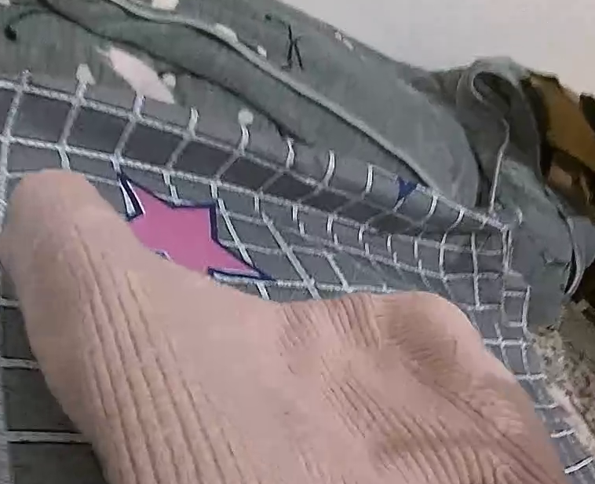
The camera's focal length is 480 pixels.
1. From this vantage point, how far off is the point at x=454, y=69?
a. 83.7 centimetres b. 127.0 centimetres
a
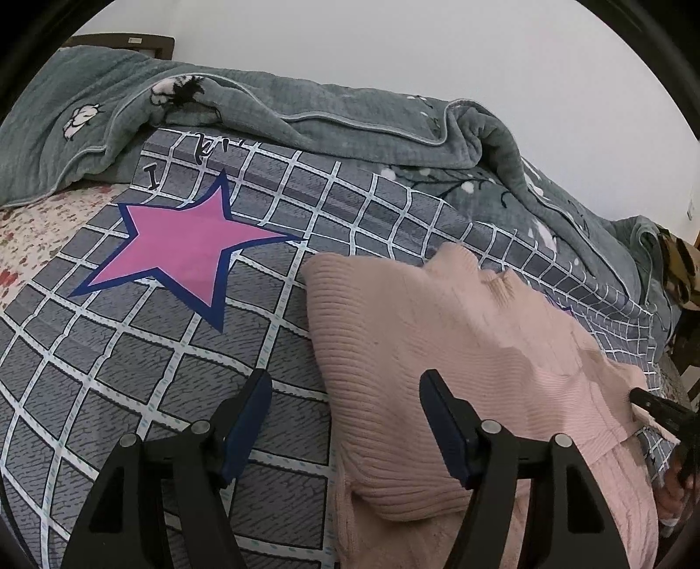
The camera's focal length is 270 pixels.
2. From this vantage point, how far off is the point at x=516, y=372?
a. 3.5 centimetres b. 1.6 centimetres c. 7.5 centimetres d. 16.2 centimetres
d
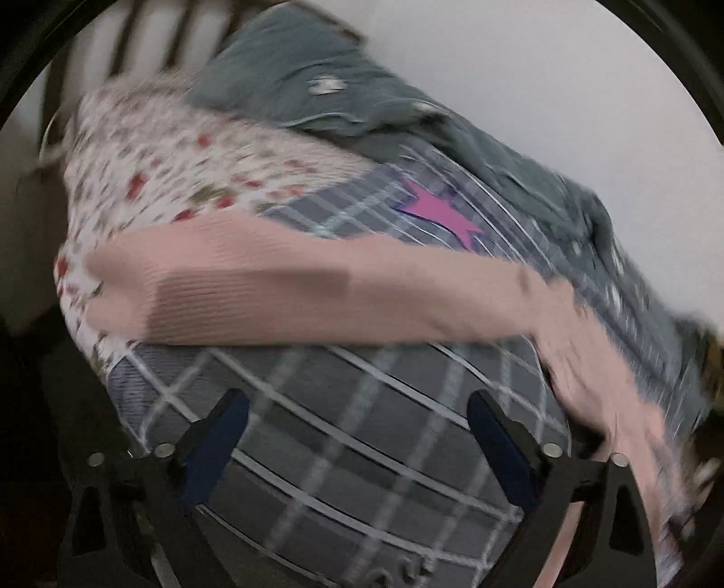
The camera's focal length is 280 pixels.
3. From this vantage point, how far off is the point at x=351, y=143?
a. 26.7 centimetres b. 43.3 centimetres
b
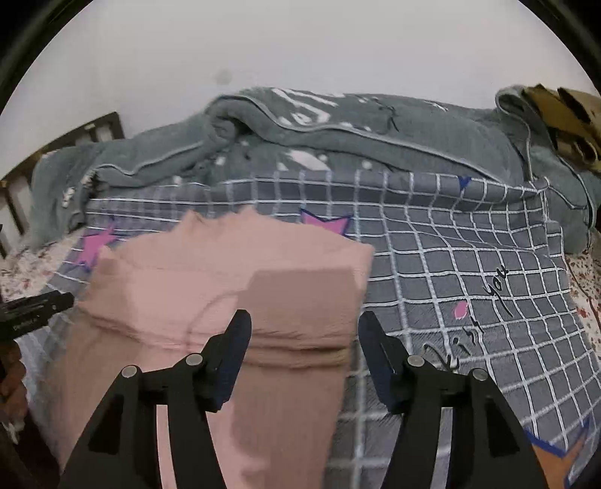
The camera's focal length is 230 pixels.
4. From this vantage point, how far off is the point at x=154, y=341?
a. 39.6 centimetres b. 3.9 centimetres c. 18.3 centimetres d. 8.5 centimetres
c
